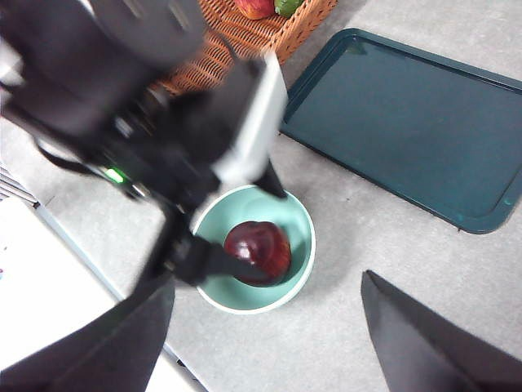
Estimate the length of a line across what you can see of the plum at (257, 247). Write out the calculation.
Real size ~ 5.7 cm
Edge pixels: (245, 222), (273, 279)
Size in the image = sqrt((273 - 245)**2 + (279 - 222)**2) = 64 px
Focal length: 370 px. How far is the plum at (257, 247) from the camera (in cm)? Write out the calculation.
Distance from the camera = focal length * real size / size in the image = 370 * 5.7 / 64 = 33.0 cm
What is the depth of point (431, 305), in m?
0.314
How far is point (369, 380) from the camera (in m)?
0.305
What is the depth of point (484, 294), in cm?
30.6
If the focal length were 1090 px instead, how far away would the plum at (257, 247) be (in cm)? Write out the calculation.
Distance from the camera = focal length * real size / size in the image = 1090 * 5.7 / 64 = 97.1 cm
